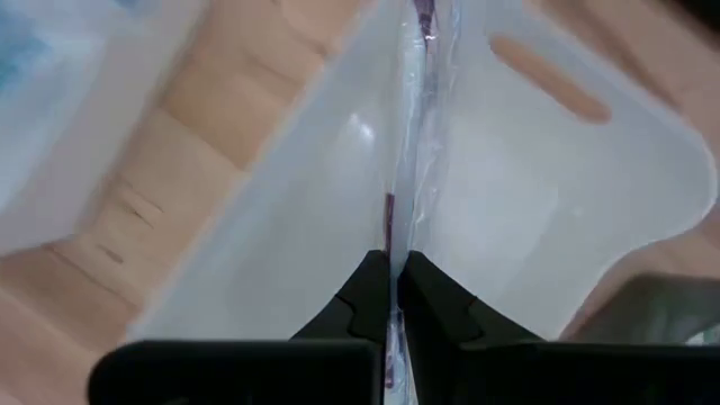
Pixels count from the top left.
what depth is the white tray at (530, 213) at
209 millimetres

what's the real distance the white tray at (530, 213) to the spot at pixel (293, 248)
137 millimetres

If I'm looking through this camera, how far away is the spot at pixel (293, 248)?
206 millimetres

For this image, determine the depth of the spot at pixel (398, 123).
207 millimetres

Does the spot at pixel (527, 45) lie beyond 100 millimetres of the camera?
Yes

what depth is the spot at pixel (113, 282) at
203 millimetres

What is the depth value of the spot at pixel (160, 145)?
205 millimetres

